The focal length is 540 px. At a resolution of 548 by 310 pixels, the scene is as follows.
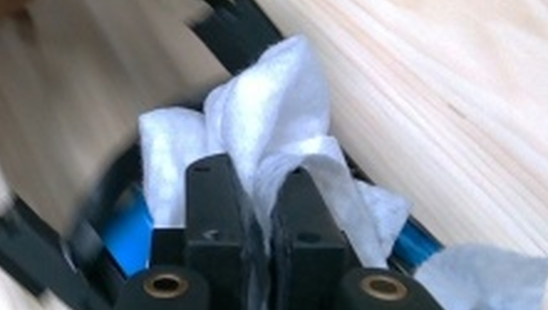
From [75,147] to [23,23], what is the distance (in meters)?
0.06

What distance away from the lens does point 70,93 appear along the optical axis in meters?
0.18

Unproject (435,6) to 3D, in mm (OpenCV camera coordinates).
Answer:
(51, -48, 183)

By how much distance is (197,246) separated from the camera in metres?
0.07

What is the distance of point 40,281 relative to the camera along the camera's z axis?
119 mm

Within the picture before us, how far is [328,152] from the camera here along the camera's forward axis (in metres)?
0.10

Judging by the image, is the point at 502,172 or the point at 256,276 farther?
the point at 502,172

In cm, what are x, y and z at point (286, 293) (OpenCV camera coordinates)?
(0.1, 1.9, 7.4)

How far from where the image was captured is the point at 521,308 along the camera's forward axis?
0.326ft

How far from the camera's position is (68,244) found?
122 mm

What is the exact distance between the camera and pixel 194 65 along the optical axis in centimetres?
17.8

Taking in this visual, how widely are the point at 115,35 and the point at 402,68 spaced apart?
3.82 inches

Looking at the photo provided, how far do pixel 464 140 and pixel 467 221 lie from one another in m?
0.02

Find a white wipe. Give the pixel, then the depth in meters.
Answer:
(283, 127), 0.094 meters

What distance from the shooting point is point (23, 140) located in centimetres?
16.9

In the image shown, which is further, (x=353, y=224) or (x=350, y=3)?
(x=350, y=3)

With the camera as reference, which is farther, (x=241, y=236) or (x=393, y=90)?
(x=393, y=90)
